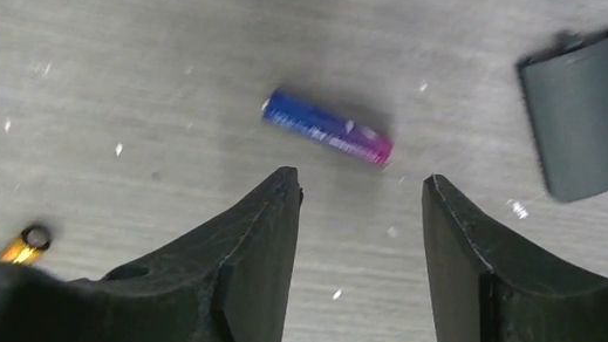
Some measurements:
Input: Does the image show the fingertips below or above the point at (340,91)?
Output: Below
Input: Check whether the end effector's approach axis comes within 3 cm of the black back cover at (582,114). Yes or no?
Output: No
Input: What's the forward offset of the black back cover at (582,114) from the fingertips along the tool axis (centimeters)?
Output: 3.4
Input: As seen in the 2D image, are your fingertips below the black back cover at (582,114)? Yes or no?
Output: Yes
